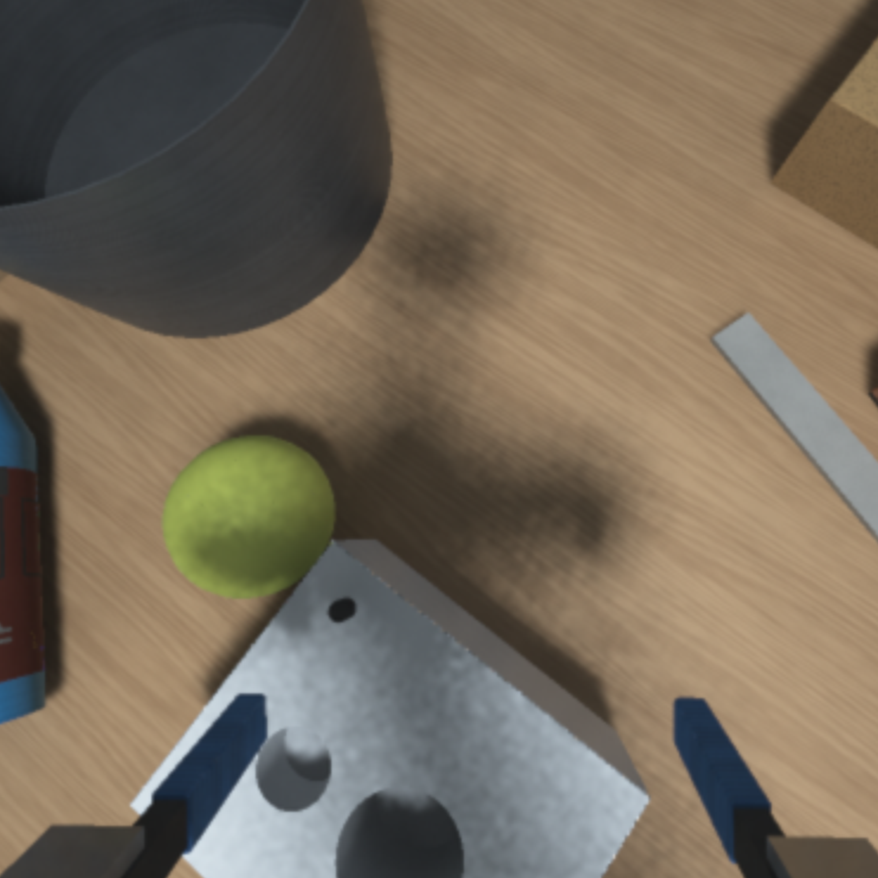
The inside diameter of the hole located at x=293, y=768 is 2.5 centimetres.
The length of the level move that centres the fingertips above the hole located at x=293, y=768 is 6.7 centimetres.
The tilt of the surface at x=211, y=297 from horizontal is 86°.
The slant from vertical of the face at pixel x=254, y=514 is 65°.
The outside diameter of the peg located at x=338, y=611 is 0.7 centimetres.
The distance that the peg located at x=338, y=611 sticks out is 0.9 centimetres.
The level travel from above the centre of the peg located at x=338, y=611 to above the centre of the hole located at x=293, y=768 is 5.2 centimetres.
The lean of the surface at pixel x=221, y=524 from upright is 80°.
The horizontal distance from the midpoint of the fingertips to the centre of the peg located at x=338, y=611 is 5.1 centimetres.
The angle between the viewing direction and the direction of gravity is 12°.
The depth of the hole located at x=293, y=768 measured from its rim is 2.5 centimetres.
